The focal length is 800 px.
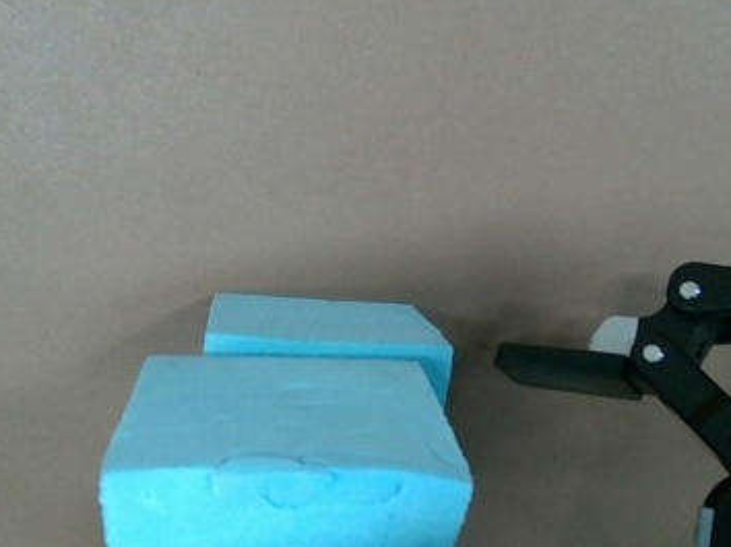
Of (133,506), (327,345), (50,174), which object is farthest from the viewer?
(50,174)

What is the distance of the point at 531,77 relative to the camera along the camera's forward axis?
0.809 feet

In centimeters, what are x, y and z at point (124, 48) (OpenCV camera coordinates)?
(-7.0, -6.5, 23.0)

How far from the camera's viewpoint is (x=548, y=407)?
263 millimetres

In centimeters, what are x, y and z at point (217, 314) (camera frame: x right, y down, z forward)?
(-3.8, 1.1, 20.5)

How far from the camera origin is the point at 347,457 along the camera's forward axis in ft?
0.403

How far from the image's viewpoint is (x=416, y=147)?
0.245 meters

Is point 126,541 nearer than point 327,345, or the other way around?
point 126,541

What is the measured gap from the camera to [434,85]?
0.798ft

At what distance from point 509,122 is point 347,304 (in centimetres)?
7.5

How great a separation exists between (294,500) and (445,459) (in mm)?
25

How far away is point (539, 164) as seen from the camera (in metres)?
0.251

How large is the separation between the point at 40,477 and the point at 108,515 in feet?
0.487

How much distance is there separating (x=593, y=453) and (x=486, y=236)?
8.2cm

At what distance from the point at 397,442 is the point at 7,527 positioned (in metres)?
0.174

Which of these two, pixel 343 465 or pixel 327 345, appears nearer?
pixel 343 465

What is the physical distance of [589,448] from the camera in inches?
10.53

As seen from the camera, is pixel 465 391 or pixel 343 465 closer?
pixel 343 465

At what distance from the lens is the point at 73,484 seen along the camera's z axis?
24.6 cm

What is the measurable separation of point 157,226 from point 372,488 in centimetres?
14.2

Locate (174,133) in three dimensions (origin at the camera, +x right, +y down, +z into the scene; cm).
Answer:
(-5.7, -4.2, 23.5)

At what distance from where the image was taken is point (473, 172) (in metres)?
0.249

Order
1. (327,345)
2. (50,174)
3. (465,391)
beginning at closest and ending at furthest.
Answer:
(327,345)
(50,174)
(465,391)
